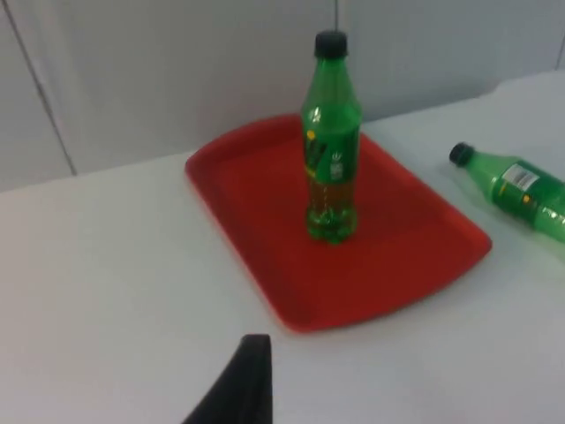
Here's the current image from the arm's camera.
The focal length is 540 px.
**How wide does the hand have to open to take the upright bottle? Use mm. A rough figure will do. Return JSON.**
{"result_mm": 55}

**camera to the tray distance pls
Use mm. A rough figure will do. Return JSON.**
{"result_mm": 582}

